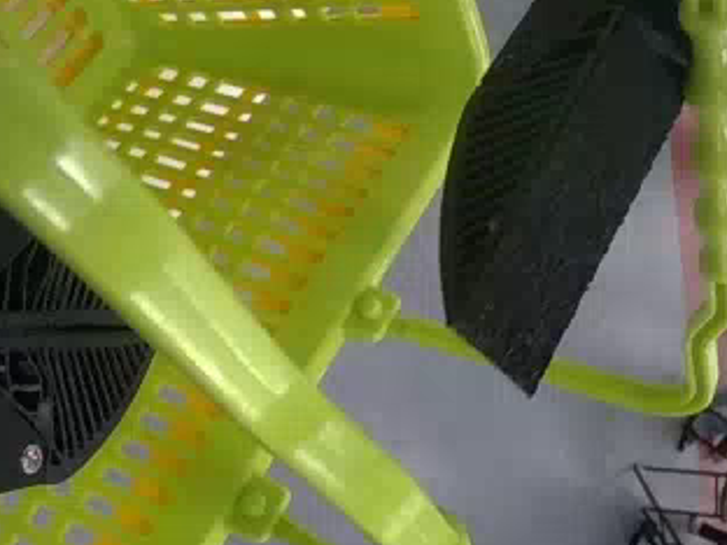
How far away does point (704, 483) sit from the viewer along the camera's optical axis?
563.8 centimetres

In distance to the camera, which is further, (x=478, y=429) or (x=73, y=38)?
(x=478, y=429)

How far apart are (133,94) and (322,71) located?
99 millimetres

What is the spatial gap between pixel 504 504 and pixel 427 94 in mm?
2948

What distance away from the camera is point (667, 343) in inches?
183.04

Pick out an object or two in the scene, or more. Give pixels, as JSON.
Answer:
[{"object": "handle", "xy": [175, 329]}]

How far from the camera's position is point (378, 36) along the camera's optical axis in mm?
396

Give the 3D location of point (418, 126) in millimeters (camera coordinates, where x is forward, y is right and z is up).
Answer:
(396, 24, 62)

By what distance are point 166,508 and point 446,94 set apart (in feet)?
0.67

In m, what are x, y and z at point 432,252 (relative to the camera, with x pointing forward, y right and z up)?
(2.388, 0.181, 0.050)

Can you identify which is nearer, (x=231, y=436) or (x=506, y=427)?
(x=231, y=436)

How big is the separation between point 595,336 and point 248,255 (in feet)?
11.26

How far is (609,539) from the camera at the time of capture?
14.572 feet

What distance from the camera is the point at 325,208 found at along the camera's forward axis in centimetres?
38.2

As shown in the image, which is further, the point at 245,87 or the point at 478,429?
the point at 478,429

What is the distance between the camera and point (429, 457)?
8.521 ft

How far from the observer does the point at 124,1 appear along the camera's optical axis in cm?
44.4

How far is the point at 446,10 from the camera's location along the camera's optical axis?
37.0cm
